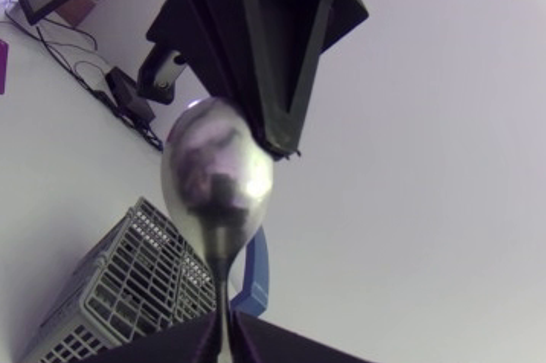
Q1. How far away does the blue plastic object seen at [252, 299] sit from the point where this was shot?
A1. It's about 20.7 centimetres away.

